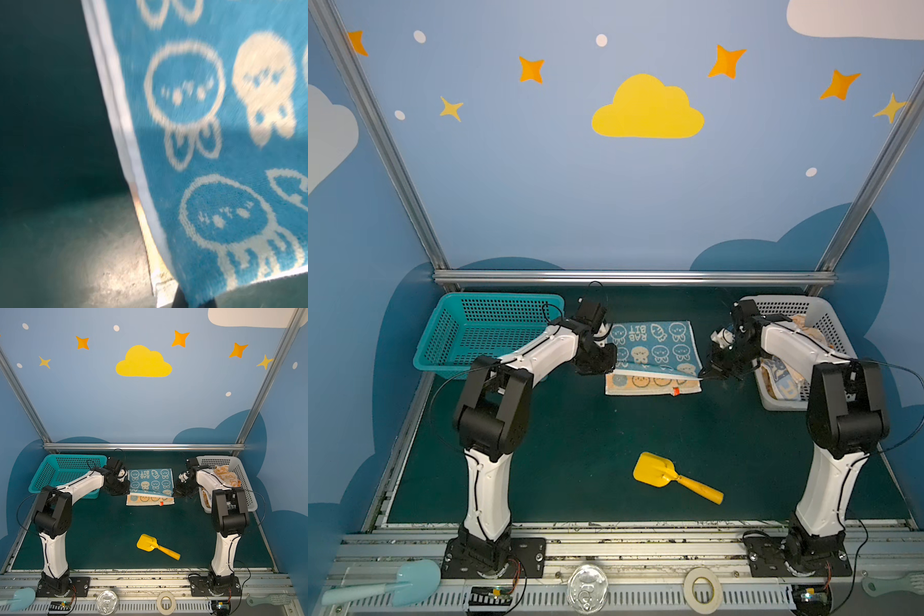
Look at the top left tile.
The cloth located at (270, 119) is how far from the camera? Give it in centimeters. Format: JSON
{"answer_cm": 13.1}
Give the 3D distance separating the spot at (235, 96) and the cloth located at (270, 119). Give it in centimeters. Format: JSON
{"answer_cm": 3.0}
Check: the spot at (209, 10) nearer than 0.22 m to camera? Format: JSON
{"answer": true}
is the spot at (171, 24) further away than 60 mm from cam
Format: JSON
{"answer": true}
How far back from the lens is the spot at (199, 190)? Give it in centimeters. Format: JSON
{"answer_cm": 11.8}
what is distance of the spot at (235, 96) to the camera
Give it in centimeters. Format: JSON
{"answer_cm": 12.7}
